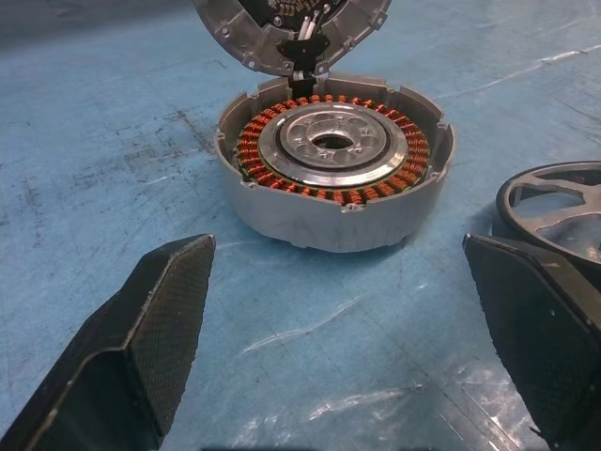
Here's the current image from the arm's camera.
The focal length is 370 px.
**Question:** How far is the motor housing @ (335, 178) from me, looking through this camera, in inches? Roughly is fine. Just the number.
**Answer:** 5

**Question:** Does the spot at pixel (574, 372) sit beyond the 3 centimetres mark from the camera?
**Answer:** yep

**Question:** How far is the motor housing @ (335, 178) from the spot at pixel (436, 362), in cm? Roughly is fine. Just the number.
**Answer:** 7

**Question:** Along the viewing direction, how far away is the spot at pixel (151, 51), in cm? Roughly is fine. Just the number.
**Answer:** 29

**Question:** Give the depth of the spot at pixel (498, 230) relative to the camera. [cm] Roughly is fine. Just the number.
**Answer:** 14

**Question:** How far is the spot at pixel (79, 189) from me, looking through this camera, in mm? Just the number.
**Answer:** 183

